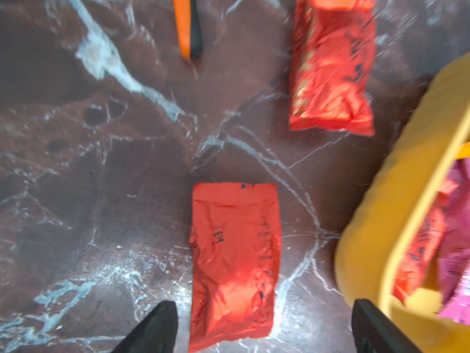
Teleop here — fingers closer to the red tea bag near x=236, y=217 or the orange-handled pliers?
the red tea bag
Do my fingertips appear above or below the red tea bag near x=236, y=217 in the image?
below
